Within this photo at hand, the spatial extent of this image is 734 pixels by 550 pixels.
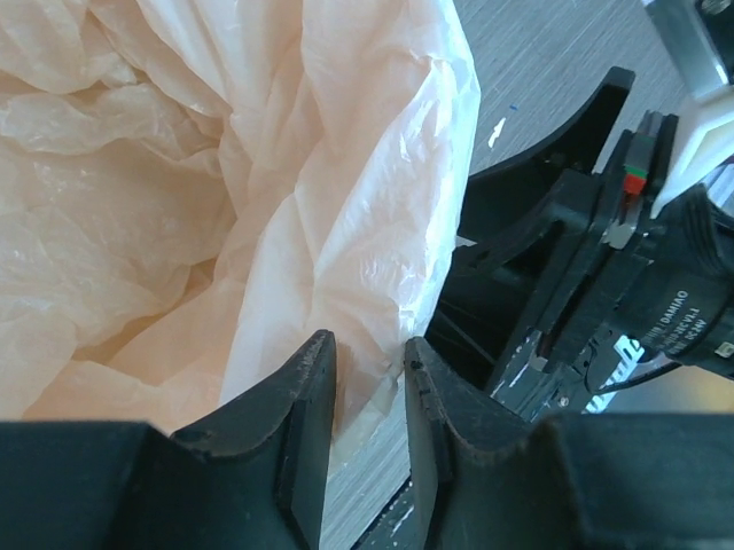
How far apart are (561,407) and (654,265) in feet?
1.142

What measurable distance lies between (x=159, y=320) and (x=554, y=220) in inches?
9.54

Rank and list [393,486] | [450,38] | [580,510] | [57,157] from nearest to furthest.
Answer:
1. [580,510]
2. [450,38]
3. [57,157]
4. [393,486]

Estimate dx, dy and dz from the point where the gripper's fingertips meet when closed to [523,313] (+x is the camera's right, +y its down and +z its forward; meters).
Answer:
(0.058, -0.005, 0.032)

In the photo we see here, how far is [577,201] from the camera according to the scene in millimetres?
150

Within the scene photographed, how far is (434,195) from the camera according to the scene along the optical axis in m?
0.141

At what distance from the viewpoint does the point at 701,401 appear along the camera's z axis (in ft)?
1.784

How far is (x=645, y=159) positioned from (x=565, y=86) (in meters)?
0.327

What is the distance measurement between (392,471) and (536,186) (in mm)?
293

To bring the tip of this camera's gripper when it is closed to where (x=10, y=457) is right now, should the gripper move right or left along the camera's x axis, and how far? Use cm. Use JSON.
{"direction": "left", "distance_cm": 2.4}

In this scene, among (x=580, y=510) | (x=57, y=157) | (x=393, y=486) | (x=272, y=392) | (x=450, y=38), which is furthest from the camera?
(x=393, y=486)

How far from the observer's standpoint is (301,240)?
16.6 cm

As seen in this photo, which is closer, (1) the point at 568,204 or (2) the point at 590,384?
(1) the point at 568,204

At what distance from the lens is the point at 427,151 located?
14.3 cm

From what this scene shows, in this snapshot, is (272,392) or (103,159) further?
(103,159)

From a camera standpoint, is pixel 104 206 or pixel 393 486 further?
pixel 393 486

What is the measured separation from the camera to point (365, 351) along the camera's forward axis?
13.9 cm

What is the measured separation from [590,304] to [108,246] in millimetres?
263

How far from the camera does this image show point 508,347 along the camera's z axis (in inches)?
7.77

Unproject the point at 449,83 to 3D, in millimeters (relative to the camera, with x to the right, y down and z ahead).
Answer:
(24, -56, 144)

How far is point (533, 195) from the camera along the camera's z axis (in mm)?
235

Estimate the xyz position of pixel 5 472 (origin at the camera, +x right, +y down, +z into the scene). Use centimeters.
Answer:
(-2.3, 1.3, 3.2)

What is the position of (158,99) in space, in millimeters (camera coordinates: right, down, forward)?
(-119, -101, 286)

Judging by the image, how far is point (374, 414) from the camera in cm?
14.1

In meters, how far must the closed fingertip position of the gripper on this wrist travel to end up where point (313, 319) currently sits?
0.017

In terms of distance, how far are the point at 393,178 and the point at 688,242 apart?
10.7 centimetres

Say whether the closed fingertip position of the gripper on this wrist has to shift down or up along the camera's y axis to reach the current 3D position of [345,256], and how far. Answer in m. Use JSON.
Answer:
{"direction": "up", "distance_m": 0.024}
